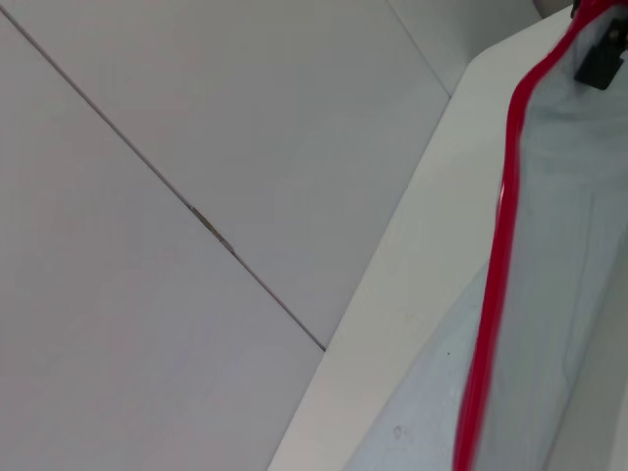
(1) How far into the scene is the point at column 208, row 378, counting from the camera?
(1) 8.2 inches
(2) 15.8 inches
Solution: (2)
(2) Estimate, in the real 3D scene, the distance from the point at column 340, row 79 to the point at column 234, row 94.
(1) 8.4 inches
(2) 5.3 inches
(3) 13.3 inches
Solution: (2)
(3) Looking at this photo, is the point at column 234, row 94 or the point at column 358, row 96 farther from where the picture was taken?
(1) the point at column 234, row 94
(2) the point at column 358, row 96
Solution: (2)
(4) Pick the farther one: the point at column 355, row 335 or the point at column 340, row 20.
(1) the point at column 340, row 20
(2) the point at column 355, row 335
Solution: (1)
